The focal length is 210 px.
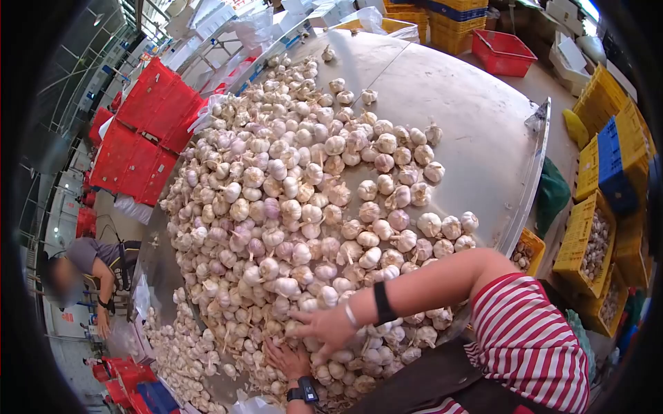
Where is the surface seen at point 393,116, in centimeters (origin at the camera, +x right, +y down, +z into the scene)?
(16.7, -28.3, 59.0)

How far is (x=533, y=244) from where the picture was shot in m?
0.75

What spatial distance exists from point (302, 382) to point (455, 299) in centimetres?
39.2

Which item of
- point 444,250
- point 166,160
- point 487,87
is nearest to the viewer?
point 444,250

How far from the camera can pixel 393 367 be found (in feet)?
1.30

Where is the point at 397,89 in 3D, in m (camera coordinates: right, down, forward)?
(0.191, -0.396, 0.603)

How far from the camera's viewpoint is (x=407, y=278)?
10.93 inches

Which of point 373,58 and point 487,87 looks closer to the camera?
point 487,87

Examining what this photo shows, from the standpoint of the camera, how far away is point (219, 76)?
175.0cm

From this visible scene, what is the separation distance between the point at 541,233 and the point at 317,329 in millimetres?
1535

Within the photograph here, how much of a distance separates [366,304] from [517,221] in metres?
0.45

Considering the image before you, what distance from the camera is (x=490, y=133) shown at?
491mm

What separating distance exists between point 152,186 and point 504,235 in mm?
2561

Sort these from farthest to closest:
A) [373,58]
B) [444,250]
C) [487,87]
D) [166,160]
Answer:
1. [166,160]
2. [373,58]
3. [487,87]
4. [444,250]

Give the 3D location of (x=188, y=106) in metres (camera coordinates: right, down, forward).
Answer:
(-1.342, -0.907, 1.359)

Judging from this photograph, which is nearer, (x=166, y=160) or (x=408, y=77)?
(x=408, y=77)

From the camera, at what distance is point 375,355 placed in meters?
0.40

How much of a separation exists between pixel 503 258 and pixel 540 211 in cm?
126.7

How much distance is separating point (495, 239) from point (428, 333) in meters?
0.29

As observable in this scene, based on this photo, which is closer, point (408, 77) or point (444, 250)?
point (444, 250)

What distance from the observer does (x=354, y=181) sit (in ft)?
1.92

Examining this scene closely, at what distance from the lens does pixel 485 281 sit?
22.1 cm

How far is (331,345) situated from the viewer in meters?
0.29
